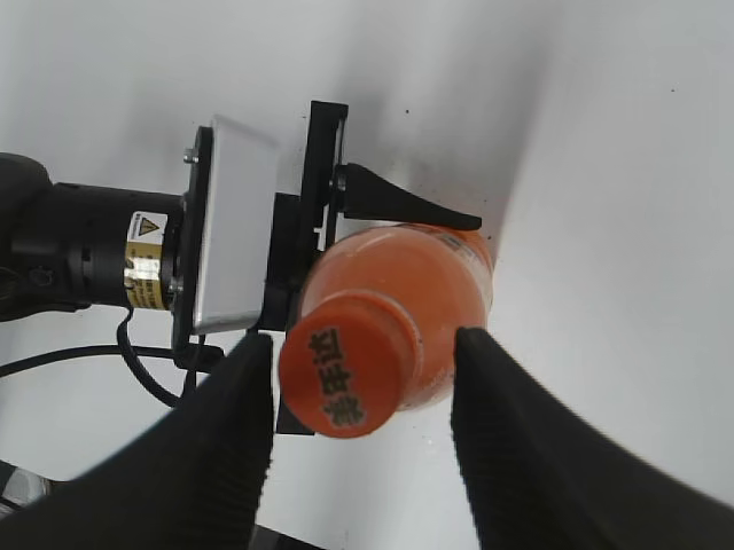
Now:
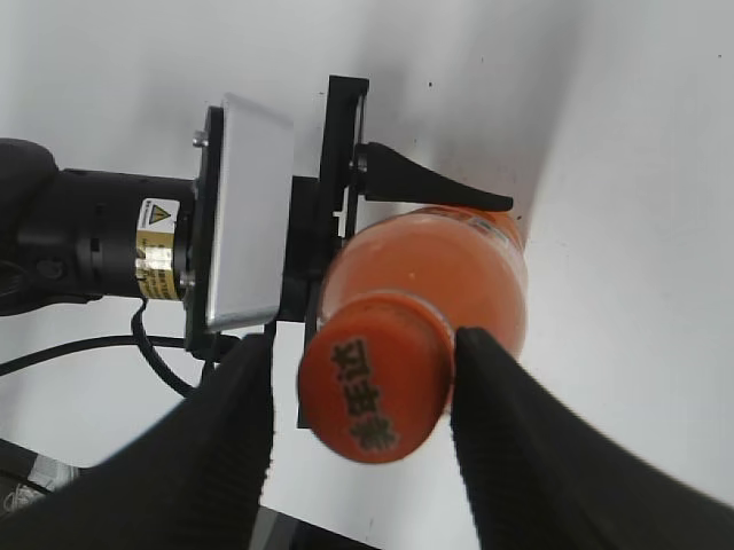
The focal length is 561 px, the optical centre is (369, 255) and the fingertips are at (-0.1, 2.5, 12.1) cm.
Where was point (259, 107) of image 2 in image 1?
[246, 128]
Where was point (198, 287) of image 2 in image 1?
[186, 293]
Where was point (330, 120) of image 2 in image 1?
[312, 142]
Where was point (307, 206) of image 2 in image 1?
[289, 222]
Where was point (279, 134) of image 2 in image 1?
[264, 154]
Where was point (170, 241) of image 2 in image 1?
[158, 252]
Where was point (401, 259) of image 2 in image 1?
[374, 265]
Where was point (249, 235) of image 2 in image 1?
[235, 244]
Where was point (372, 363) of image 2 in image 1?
[345, 349]
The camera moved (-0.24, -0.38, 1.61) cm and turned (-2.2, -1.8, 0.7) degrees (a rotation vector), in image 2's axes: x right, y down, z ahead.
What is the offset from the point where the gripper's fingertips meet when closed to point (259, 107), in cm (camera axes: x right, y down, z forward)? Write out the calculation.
Same point in image 1: (246, 128)
Lens distortion: small
Corrected for the turn = (246, 128) rotated by (2.2, 1.8, -0.7) degrees = (262, 107)
Shift in x = 262 - 259 = 3 px, too small to triangulate
Depth ≈ 17.4 cm
Right of the camera = (x - centre x) · depth / focal length = (259 - 369) · 17.4 / 561 = -3.4 cm
Down from the camera = (y - centre y) · depth / focal length = (107 - 255) · 17.4 / 561 = -4.6 cm
Offset = (right, down, depth) - fingertips = (-3.4, -4.6, 17.4) - (-0.1, 2.5, 12.1) = (-3.3, -7.1, 5.3) cm
If I closed now, would that point be between the fingertips? no
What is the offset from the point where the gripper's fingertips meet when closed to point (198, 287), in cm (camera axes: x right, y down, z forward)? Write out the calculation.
Same point in image 1: (186, 293)
Lens distortion: small
Corrected for the turn = (186, 293) rotated by (2.2, 1.8, -0.7) degrees = (206, 273)
Shift in y = 273 - 287 = -14 px
Pixels from centre = 273 - 255 = 18 px
Depth = (focal length · move down - pixels from centre · move ahead) / shift = (561 · (-0.38) - 18 · 1.61) / (-14) = (-213.18 - 28.98) / (-14) = -242.16 / (-14) = 17.3 cm
Right of the camera = (x - centre x) · depth / focal length = (198 - 369) · 17.3 / 561 = -5.3 cm
Down from the camera = (y - centre y) · depth / focal length = (287 - 255) · 17.3 / 561 = 1.0 cm
Offset = (right, down, depth) - fingertips = (-5.3, 1.0, 17.3) - (-0.1, 2.5, 12.1) = (-5.2, -1.5, 5.2) cm
If I closed now, would that point be between the fingertips? no
